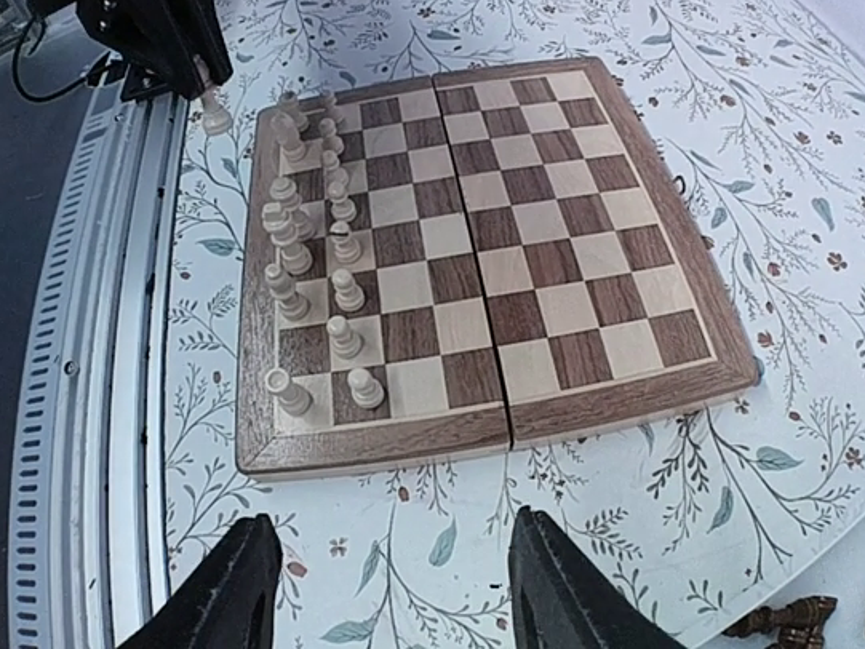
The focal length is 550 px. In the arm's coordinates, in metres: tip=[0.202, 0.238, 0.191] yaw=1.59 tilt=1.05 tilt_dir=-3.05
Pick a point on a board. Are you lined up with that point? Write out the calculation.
Board: at (534, 272)
Where the gripper would land if it went straight down: (439, 571)
Error right in the image ≈ 0.065 m
Error up in the image ≈ 0.156 m
Image right, in the arm's axes = (cos(yaw), sin(yaw)) = (cos(1.59), sin(1.59)) = (-0.019, 1.000)
Image up, in the arm's axes = (-sin(yaw), cos(yaw)) = (-1.000, -0.019)
Move = error right × image right + error up × image up = 0.065 × (-0.019, 1.000) + 0.156 × (-1.000, -0.019) = (-0.157, 0.062) m
New position = tip + move = (0.202, 0.238) + (-0.157, 0.062) = (0.045, 0.300) m
Distance to move = √((-0.157)² + 0.062²) = 0.169 m
Lined up (within 0.02 m)? 0.169 ≥ 0.02, so no
